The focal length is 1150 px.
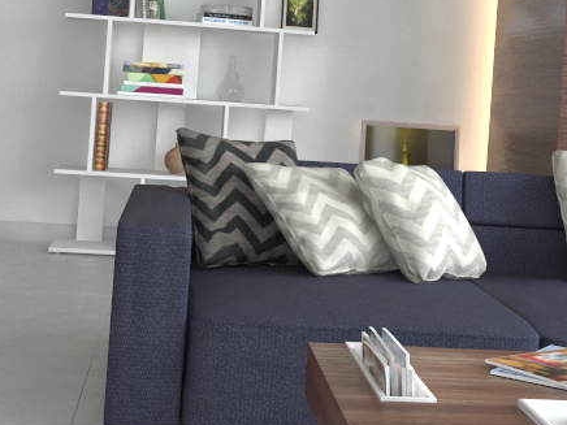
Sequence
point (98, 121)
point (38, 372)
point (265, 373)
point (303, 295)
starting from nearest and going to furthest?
1. point (265, 373)
2. point (303, 295)
3. point (38, 372)
4. point (98, 121)

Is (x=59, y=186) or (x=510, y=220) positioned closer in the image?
(x=510, y=220)

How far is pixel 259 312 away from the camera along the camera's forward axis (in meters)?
2.71

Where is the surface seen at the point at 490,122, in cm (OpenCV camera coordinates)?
(102, -44, 560)

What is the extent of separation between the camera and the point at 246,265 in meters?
3.38

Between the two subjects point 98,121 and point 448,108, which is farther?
point 448,108

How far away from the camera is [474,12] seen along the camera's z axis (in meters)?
5.68

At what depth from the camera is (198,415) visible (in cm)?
267

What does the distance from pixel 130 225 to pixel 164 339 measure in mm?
273

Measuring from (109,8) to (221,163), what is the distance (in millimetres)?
2223

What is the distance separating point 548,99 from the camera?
15.5 ft

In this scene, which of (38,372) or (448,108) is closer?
(38,372)

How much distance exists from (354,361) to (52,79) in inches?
147

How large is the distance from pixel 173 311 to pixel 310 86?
10.2 ft

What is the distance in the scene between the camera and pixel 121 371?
2.69 metres

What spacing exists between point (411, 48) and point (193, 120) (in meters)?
1.14

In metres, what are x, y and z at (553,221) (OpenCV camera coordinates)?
(0.85, 0.03, 3.62)

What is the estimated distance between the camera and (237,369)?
2.66 m

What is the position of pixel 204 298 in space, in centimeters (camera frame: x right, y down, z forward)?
(-19, 21, 286)

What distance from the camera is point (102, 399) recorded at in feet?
9.97

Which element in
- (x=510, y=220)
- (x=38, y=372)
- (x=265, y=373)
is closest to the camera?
(x=265, y=373)

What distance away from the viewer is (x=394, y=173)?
3.29 metres

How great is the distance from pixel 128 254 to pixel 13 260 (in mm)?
2555
